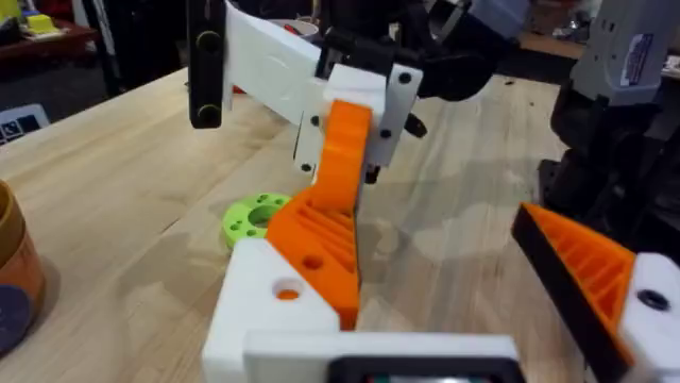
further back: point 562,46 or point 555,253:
point 562,46
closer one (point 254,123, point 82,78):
point 254,123
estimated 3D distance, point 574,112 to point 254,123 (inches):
17.4
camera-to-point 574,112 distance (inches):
16.1
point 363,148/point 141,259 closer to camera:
point 363,148
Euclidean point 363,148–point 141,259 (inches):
11.7
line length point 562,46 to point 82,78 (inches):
128.8
